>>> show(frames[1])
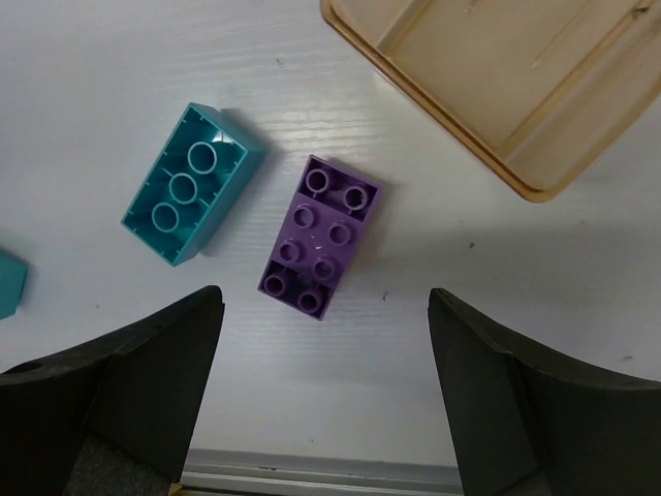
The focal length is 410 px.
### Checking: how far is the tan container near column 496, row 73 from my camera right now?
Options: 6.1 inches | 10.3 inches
6.1 inches

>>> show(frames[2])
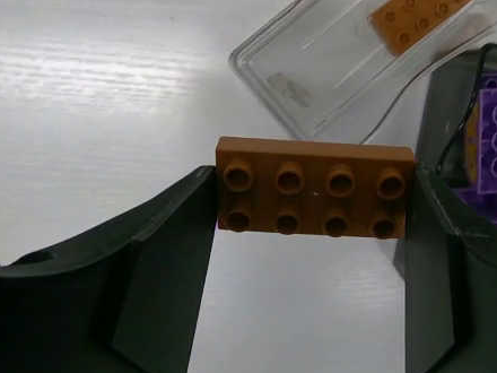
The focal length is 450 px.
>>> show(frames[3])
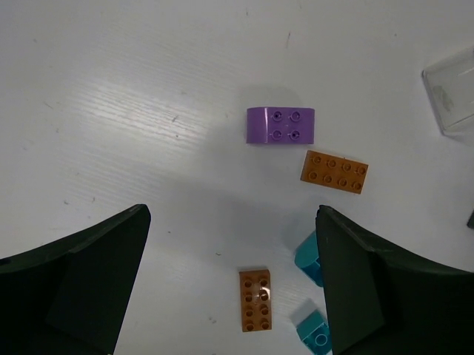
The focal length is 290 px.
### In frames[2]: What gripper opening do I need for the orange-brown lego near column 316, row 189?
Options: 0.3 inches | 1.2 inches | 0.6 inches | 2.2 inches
1.2 inches

